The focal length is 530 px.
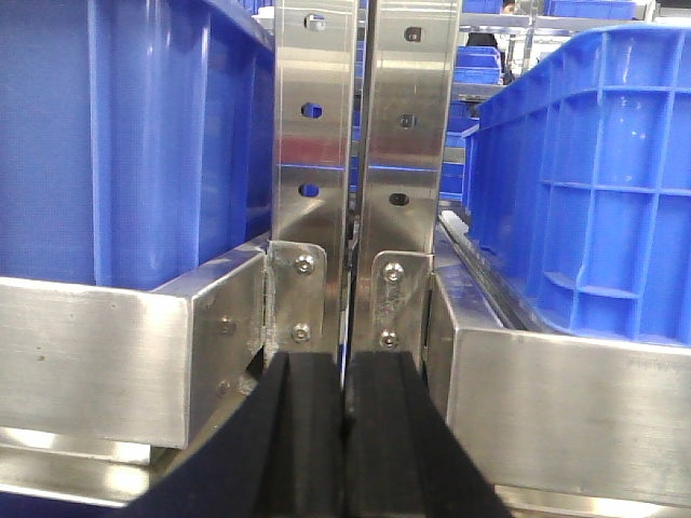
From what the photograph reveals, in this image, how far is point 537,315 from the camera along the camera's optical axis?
334mm

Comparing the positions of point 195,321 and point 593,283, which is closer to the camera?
point 195,321

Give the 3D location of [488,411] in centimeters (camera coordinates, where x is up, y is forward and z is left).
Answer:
(-8.0, 24.4, -7.1)

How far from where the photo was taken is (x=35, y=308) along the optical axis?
254 millimetres

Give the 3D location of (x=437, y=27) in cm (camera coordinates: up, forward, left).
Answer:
(11.6, 29.8, -5.8)

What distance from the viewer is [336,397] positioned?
0.315ft

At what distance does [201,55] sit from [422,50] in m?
0.128

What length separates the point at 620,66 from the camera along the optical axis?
0.932ft

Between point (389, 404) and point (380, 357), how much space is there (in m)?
0.015

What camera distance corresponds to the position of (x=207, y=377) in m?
0.276

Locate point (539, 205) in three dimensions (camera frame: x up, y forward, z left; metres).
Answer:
(0.021, 0.368, -0.141)

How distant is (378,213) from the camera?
13.64 inches

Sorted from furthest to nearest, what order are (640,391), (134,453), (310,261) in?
(310,261) → (134,453) → (640,391)

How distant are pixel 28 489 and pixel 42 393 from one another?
1.92 inches

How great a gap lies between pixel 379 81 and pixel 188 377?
0.201 meters

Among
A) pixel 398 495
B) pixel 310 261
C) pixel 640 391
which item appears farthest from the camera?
pixel 310 261

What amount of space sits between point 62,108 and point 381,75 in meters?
0.178

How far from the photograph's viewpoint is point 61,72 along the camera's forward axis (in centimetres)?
27.4

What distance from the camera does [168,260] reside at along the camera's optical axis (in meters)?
0.305

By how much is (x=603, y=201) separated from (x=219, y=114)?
23.4 centimetres

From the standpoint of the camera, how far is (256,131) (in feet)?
1.348

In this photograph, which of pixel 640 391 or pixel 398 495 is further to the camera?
pixel 640 391

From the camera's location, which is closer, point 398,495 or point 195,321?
point 398,495
